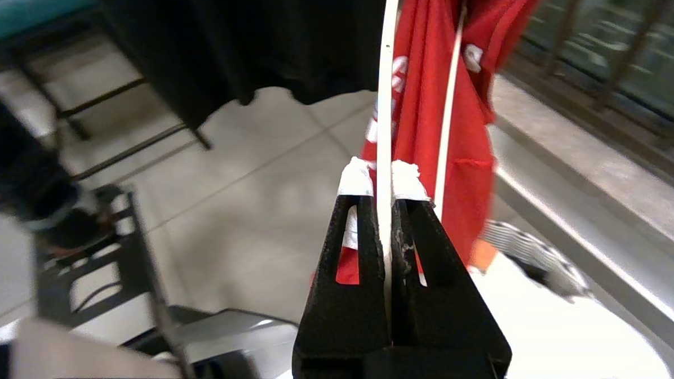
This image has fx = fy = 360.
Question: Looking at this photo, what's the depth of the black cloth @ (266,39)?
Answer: About 53.3 centimeters.

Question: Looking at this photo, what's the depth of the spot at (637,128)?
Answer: About 65.3 centimeters.

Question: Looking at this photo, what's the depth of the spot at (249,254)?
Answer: About 103.4 centimeters.

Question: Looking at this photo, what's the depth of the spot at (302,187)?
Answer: About 114.3 centimeters.

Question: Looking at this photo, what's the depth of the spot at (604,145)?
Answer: About 70.3 centimeters.

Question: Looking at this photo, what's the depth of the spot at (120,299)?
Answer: About 49.4 centimeters.

